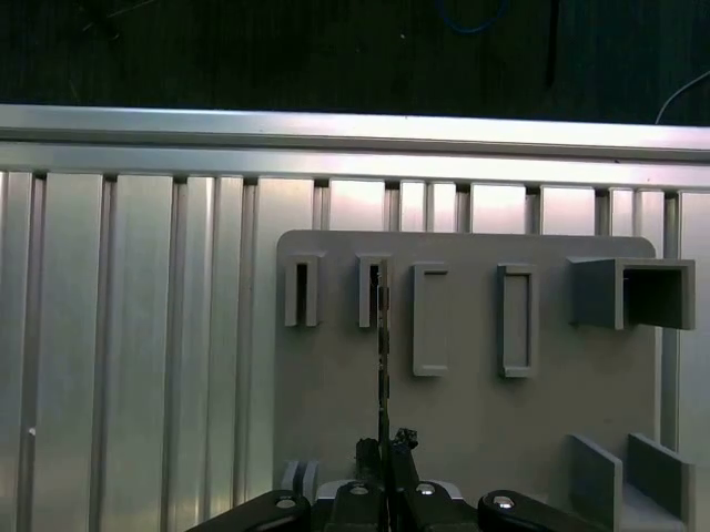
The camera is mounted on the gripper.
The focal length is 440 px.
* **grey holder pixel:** (467, 411)
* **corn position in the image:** not found
